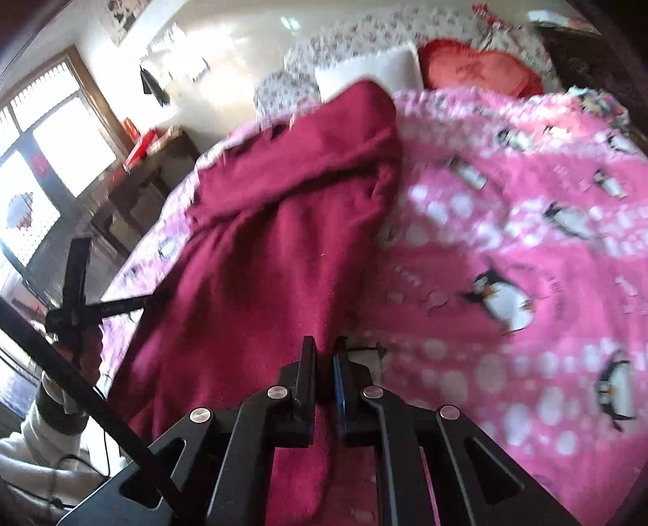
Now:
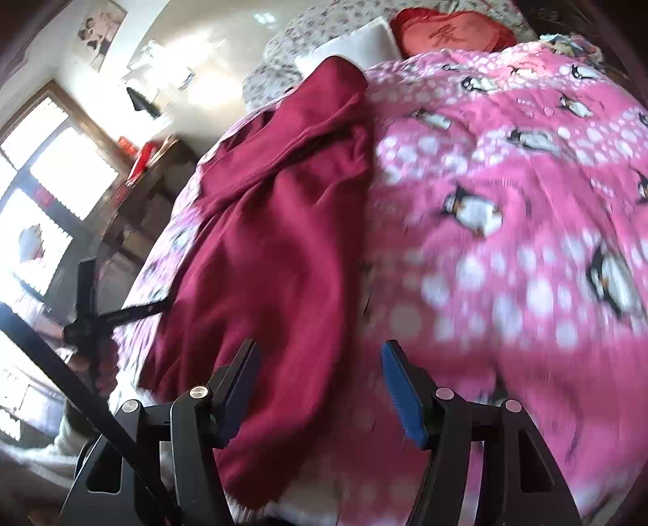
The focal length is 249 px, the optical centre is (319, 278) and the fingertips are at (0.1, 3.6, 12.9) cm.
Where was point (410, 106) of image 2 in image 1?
[442, 152]
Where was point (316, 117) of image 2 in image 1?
[338, 146]
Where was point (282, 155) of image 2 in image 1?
[293, 182]
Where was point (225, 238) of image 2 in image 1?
[214, 264]
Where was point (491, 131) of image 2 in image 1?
[527, 201]
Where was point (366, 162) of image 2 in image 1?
[383, 206]
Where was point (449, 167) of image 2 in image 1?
[481, 238]
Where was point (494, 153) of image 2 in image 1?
[530, 231]
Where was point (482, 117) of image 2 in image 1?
[518, 181]
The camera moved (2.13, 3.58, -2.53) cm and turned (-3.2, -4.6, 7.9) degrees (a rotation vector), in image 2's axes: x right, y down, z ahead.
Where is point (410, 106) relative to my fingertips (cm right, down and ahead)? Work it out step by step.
In image 1: (442, 152)
Lens distortion: large, but it mostly cancels out here
Without the rotation = (442, 152) rotated by (3.2, 4.6, -7.9) degrees = (451, 110)
Shift in x = 451 - 410 = 41 px
Pixels from centre = 451 - 319 = 132 px
Depth = (focal length * move right - pixels from centre * move ahead) / shift = (249 * 2.13 - 132 * (-2.53)) / 41 = (530.37 - (-333.96)) / 41 = 864.33 / 41 = 21.1 cm
Right of the camera ~ 9.9 cm
Down from the camera ~ -18.9 cm
From the fingertips = (right, down, depth) - fingertips = (9.9, -18.9, 21.1) - (0.1, 3.6, 12.9) = (9.8, -22.5, 8.2) cm
If I closed now, would that point be between the fingertips? no
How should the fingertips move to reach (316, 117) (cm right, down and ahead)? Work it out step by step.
In image 1: (338, 146)
Lens distortion: large, but it mostly cancels out here
Without the rotation = (338, 146) rotated by (3.2, 4.6, -7.9) degrees = (339, 124)
Shift in x = 339 - 316 = 23 px
Pixels from centre = 339 - 319 = 20 px
Depth = (focal length * move right - pixels from centre * move ahead) / shift = (249 * 2.13 - 20 * (-2.53)) / 23 = (530.37 - (-50.6)) / 23 = 580.97 / 23 = 25.3 cm
Right of the camera ~ -0.3 cm
Down from the camera ~ -19.2 cm
From the fingertips = (right, down, depth) - fingertips = (-0.3, -19.2, 25.3) - (0.1, 3.6, 12.9) = (-0.4, -22.8, 12.4) cm
If I closed now, would that point be between the fingertips? no
